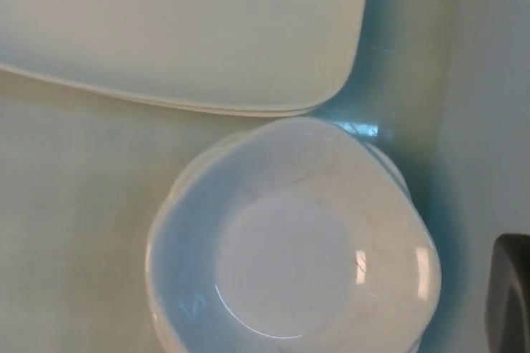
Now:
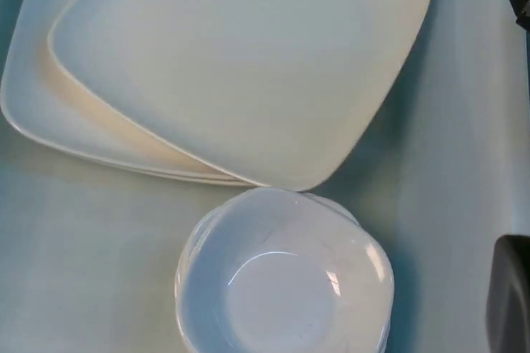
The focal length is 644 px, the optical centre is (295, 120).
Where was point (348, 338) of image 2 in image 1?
[369, 328]
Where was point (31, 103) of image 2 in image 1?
out of view
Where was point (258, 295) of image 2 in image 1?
[255, 271]
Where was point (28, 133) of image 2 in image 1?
out of view
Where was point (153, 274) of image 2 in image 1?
[118, 227]
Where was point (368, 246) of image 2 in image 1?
[403, 215]
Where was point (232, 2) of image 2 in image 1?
out of view
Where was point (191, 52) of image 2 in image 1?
out of view
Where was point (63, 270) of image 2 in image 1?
out of view
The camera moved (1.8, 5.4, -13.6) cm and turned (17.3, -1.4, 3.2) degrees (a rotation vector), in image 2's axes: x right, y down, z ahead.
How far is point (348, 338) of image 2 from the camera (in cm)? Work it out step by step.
Same point in image 1: (369, 328)
Lens distortion: small
Corrected for the turn = (369, 328) rotated by (-17.3, 1.4, -3.2) degrees = (418, 569)
Disparity in y = 569 - 338 = 231 px
Pixels from centre = 569 - 120 = 449 px
Depth = (focal length * move down - pixels from centre * move ahead) / disparity = (644 * 5.4 - 449 * (-13.6)) / 231 = (3477.6 - (-6106.4)) / 231 = 9584 / 231 = 41.5 cm
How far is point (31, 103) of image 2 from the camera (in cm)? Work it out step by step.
Same point in image 1: out of view, so can't triangulate
Depth by eye ≈ 45.3 cm
